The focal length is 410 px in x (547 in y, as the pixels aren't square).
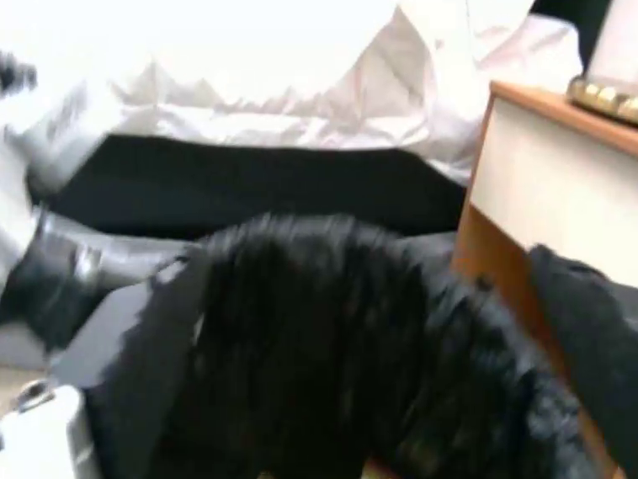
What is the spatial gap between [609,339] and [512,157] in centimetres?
60.4

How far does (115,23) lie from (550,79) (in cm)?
78.1

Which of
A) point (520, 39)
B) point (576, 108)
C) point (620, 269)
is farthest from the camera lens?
point (520, 39)

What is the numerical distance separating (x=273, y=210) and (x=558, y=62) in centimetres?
62.5

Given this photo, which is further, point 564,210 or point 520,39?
point 520,39

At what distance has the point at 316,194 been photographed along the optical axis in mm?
702

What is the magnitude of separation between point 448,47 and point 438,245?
27.5 centimetres

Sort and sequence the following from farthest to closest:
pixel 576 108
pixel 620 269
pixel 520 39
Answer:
pixel 520 39 > pixel 576 108 > pixel 620 269

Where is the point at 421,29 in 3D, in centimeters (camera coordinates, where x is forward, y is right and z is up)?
(55.6, 13.8, 21.2)

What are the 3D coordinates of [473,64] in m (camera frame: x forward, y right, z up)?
(0.751, 0.284, 0.241)

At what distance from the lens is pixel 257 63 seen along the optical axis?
58.4 centimetres

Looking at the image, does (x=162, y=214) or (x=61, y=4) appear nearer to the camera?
(x=61, y=4)

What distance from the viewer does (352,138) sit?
0.654 metres

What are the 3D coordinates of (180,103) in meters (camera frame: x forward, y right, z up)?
(0.581, -0.191, 0.140)

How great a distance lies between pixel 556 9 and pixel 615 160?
1.517 ft

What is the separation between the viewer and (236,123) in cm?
61.0

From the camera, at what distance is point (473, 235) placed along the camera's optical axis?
75.1 centimetres

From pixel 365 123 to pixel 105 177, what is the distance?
39.3 centimetres

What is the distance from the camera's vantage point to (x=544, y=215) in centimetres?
57.5

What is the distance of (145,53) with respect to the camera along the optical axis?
1.776 feet

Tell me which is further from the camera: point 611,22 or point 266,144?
point 611,22

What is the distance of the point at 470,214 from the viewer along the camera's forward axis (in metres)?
0.734

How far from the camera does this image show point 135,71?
0.545 m
